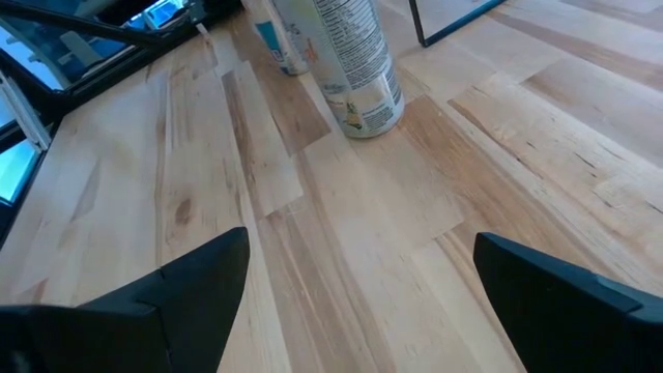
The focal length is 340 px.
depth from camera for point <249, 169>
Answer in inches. 12.1 in
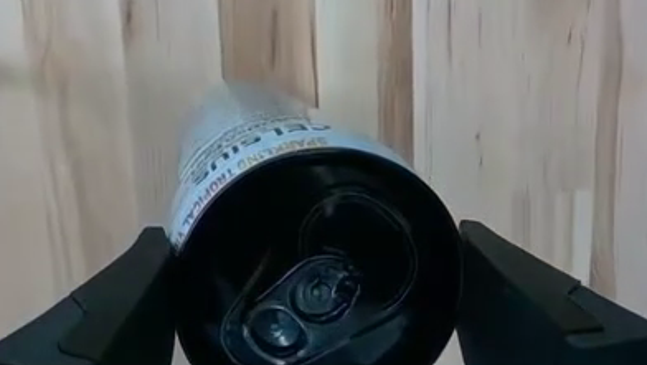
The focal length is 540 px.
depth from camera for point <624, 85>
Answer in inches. 10.7 in
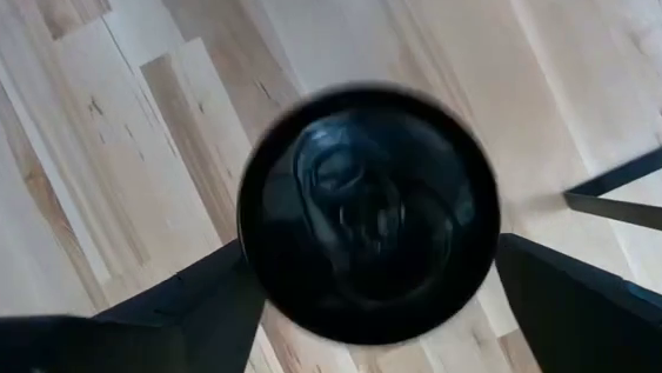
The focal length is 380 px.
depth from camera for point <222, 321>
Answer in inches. 2.8 in
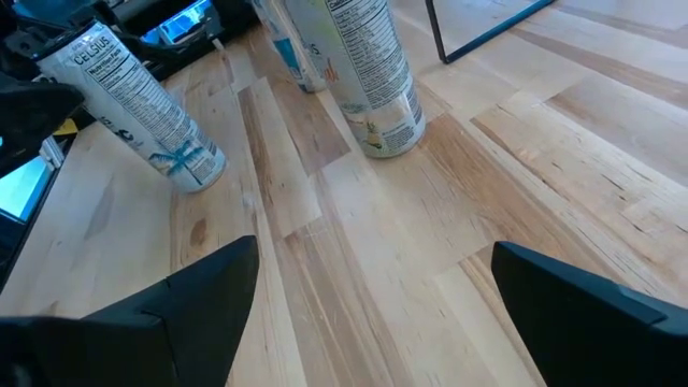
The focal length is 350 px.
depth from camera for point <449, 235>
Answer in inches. 8.3 in
